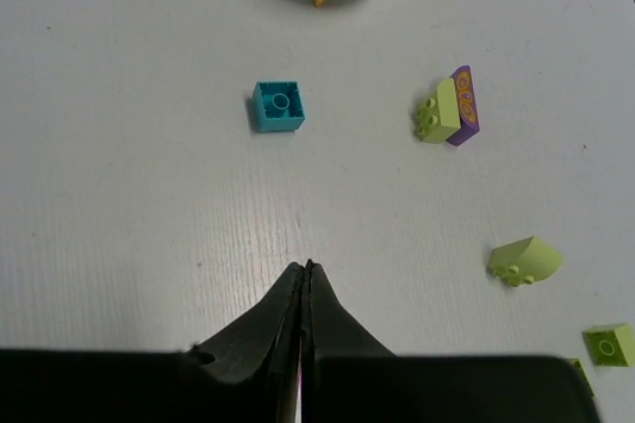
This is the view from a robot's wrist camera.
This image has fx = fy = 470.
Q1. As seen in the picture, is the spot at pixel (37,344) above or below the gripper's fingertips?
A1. below

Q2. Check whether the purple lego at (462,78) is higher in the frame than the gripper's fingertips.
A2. yes

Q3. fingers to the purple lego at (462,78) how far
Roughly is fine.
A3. 0.32 metres

